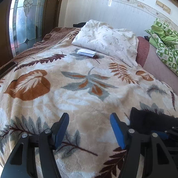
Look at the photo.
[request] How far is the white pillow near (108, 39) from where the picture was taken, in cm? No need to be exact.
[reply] 39
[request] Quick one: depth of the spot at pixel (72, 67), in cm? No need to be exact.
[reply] 28
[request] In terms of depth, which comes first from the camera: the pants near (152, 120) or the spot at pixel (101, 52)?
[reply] pants near (152, 120)
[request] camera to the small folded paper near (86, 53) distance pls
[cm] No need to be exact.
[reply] 36
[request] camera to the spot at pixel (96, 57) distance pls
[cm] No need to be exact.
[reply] 38
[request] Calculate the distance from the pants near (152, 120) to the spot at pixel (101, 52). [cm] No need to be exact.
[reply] 39
